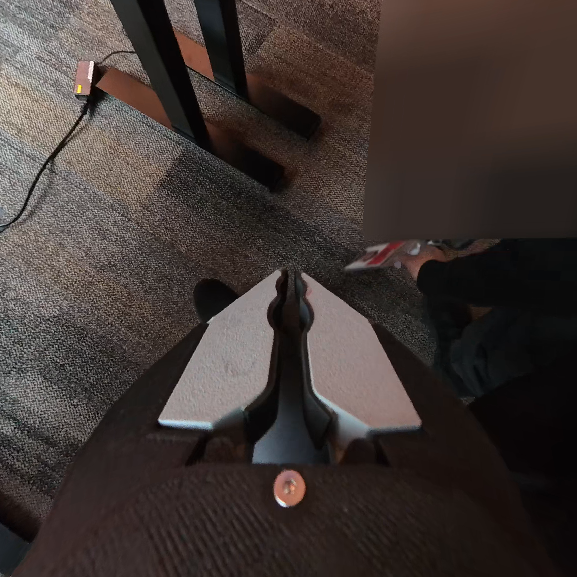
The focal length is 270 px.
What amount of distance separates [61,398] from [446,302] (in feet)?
3.214

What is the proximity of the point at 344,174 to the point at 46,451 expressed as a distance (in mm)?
1017

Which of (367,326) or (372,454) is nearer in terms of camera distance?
(372,454)

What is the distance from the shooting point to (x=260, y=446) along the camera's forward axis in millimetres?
332

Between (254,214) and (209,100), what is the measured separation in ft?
1.194

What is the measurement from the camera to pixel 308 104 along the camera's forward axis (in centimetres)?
81.3

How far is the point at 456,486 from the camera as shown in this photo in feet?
0.169

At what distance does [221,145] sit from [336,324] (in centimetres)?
79.7

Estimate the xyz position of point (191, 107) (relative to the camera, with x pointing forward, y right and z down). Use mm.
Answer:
(672, -231, -429)

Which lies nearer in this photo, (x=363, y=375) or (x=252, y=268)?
(x=363, y=375)

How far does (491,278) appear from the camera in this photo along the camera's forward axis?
0.381 m

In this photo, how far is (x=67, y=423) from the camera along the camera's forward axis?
63.6 centimetres

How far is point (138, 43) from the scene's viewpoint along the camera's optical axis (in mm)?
540

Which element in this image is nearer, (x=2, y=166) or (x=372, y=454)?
(x=372, y=454)

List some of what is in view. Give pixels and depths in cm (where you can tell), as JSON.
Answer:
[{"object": "small adapter", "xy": [84, 77], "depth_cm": 77.3}, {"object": "black cable", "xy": [45, 164]}, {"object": "carpet", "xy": [109, 255], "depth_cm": 71.3}]

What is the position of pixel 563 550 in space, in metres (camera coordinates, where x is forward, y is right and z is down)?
(0.157, 0.169, 0.161)

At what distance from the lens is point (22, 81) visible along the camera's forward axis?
2.601ft

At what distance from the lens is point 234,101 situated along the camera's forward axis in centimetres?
80.5
